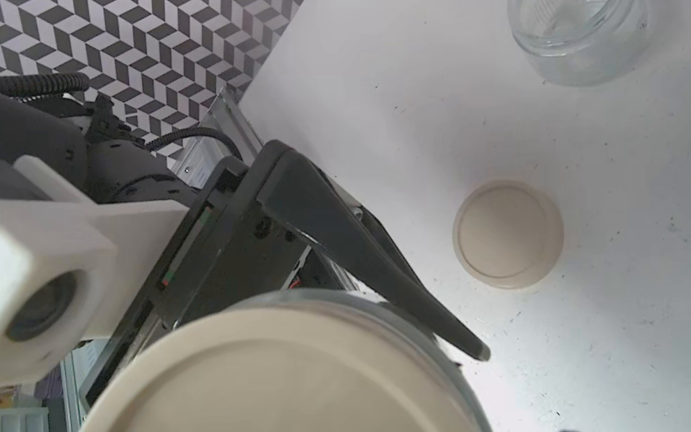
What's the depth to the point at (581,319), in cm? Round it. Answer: About 35 cm.
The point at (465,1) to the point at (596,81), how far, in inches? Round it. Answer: The distance is about 6 in.
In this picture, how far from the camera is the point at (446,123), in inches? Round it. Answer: I'd say 18 in.
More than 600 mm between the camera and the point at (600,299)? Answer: No
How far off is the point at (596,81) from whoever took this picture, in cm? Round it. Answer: It's 38 cm away.
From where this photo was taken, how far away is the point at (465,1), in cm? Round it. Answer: Looks like 47 cm.
